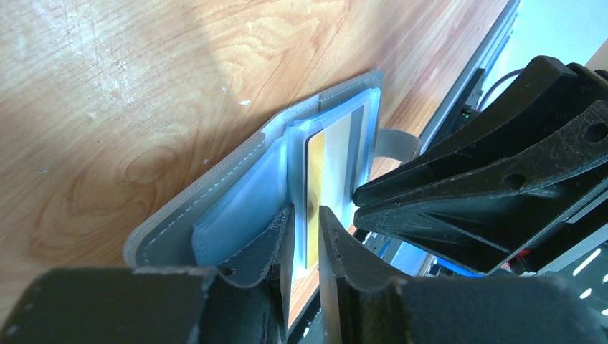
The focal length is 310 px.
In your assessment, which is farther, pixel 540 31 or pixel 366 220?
pixel 540 31

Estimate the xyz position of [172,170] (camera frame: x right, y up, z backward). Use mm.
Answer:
(-42, 2, -95)

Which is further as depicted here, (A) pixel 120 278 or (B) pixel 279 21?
(B) pixel 279 21

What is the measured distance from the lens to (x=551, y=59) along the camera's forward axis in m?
0.15

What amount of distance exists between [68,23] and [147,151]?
0.113 ft

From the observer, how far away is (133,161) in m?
0.09

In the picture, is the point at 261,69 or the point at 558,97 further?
the point at 558,97

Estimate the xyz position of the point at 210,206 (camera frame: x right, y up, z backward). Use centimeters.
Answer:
(-3.5, -1.1, -10.9)

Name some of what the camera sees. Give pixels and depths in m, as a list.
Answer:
- table (86, 36): 0.067 m
- card holder (172, 223): 0.098 m

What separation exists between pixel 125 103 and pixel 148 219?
0.04 meters

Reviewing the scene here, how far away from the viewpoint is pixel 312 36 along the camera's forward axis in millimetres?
126

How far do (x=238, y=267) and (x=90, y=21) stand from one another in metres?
0.06

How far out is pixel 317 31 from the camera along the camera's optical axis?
0.418 feet

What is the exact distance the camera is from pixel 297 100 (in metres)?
0.13

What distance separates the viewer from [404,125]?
0.25m

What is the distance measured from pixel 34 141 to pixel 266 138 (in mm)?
70

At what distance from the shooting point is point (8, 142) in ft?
0.21

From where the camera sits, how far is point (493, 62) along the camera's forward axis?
492 mm
